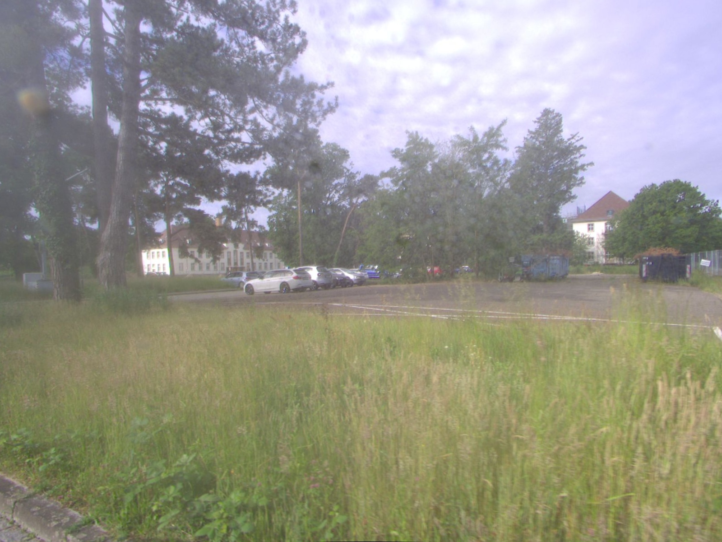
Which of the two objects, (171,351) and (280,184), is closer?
(171,351)

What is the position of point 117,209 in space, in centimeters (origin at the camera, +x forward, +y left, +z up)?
(1401, 763, 186)

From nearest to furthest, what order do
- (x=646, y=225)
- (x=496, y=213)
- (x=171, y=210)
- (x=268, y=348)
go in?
(x=268, y=348), (x=496, y=213), (x=171, y=210), (x=646, y=225)

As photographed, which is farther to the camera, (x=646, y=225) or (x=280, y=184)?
(x=646, y=225)

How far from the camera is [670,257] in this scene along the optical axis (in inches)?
1005

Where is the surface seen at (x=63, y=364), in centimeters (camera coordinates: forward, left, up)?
(511, 342, -104)

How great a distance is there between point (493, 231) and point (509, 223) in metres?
2.65

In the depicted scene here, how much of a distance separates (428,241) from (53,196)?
69.0ft

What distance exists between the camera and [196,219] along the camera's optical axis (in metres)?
43.0

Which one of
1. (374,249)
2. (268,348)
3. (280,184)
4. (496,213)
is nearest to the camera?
(268,348)

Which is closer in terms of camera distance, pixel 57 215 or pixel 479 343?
pixel 479 343

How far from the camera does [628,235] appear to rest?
257 feet

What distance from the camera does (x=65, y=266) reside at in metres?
13.6

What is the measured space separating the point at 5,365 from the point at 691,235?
9419cm

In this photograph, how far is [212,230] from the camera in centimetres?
4075

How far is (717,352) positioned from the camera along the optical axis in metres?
4.26

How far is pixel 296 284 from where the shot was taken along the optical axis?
1021 inches

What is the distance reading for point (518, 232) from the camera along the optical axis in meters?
32.4

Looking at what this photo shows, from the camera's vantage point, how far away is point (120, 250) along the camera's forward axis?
1403 cm

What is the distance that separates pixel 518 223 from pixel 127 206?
2409 centimetres

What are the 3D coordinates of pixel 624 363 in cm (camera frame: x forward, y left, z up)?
(446, -269, -90)

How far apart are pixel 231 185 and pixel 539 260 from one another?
2066 cm

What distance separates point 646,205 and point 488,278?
50.4m
